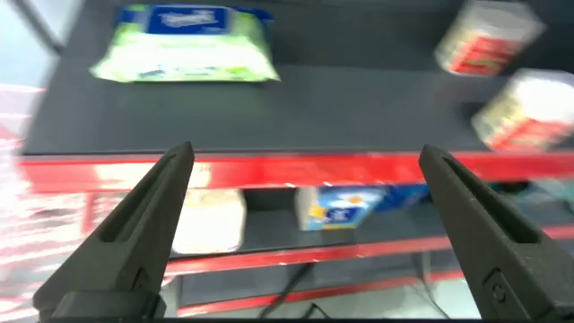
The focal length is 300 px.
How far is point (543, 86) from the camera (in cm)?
34.3
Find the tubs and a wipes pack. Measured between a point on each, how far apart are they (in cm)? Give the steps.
Tubs: at (529, 113), depth ≈ 33.6 cm
Wipes pack: at (184, 44), depth ≈ 33.2 cm
Gap in the image plane ≈ 40.1 cm
Depth gap = 33.6 - 33.2 = 0.4 cm
Straight-line distance = √(gap in the image plane² + depth gap²) = √(40.1² + 0.4²) = 40.1 cm
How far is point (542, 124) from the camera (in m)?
0.335
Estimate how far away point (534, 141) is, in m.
0.364
